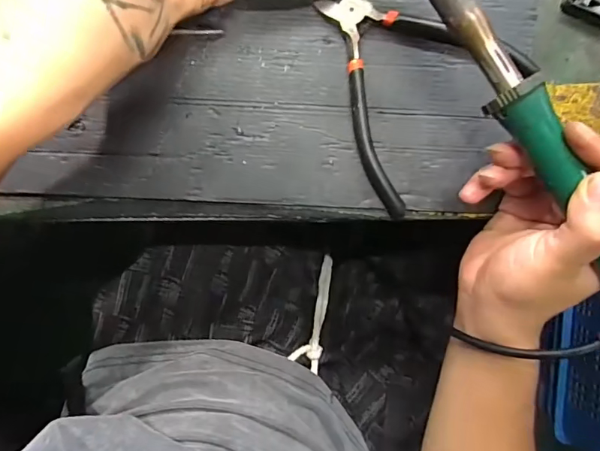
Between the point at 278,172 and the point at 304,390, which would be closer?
the point at 278,172

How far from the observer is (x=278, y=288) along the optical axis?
471mm

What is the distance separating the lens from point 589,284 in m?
0.256

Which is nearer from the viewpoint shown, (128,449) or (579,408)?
(128,449)

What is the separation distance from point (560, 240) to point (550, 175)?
34 mm

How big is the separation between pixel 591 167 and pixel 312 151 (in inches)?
6.29

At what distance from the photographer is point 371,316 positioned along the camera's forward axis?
18.26 inches

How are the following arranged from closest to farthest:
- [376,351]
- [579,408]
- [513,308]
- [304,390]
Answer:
1. [513,308]
2. [304,390]
3. [376,351]
4. [579,408]

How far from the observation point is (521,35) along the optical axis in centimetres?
31.1

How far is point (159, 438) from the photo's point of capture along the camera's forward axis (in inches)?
13.41

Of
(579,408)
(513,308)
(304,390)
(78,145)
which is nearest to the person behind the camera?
(513,308)

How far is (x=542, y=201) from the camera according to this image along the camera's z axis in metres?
0.289

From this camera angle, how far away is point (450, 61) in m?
0.312

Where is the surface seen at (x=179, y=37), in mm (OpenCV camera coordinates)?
(-80, -124, 301)

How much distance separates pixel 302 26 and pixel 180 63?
85 mm

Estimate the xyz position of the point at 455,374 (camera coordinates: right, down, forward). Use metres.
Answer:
(0.111, 0.107, 0.332)

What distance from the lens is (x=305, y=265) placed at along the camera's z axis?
1.597 feet

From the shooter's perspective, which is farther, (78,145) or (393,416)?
(393,416)

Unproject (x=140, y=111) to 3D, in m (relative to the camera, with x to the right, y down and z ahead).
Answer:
(-0.107, -0.076, 0.304)

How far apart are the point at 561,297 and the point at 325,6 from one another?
0.752 feet

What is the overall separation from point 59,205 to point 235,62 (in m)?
0.154

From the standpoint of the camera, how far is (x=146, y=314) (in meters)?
0.423

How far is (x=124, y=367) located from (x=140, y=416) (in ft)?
0.195
